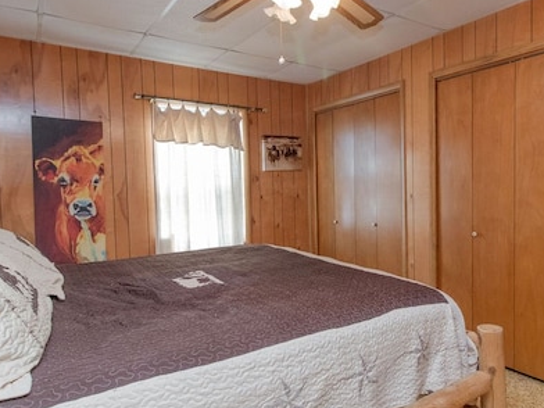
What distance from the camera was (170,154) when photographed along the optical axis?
12.5 feet

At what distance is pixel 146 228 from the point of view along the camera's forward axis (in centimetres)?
369

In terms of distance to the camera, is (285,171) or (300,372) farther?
(285,171)

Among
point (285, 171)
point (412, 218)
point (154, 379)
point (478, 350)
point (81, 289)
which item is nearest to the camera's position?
point (154, 379)

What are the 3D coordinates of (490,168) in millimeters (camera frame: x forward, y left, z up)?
(2677, -1504, 242)

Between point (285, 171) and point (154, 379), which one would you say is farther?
point (285, 171)

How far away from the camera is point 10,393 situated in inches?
38.8

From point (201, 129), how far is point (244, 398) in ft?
10.1

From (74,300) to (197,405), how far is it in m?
0.98

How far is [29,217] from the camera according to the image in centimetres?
330

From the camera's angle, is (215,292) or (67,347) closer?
(67,347)

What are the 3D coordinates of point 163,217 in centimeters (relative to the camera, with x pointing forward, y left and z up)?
(376, 94, -13)

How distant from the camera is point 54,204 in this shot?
11.0 ft

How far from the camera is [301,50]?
3409 millimetres

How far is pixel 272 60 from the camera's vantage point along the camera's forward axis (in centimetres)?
369

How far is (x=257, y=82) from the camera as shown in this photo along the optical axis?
4245 mm

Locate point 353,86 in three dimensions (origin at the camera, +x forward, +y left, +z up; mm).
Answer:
(3883, -781, 1094)

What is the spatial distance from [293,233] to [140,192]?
1607 mm

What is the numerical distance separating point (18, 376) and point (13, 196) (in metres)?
2.61

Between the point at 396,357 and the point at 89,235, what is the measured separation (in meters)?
2.79

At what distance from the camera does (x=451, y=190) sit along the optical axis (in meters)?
2.96

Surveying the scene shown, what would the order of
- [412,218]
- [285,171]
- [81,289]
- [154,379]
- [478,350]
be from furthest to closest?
[285,171] > [412,218] > [81,289] > [478,350] > [154,379]

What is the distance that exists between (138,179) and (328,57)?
1931mm
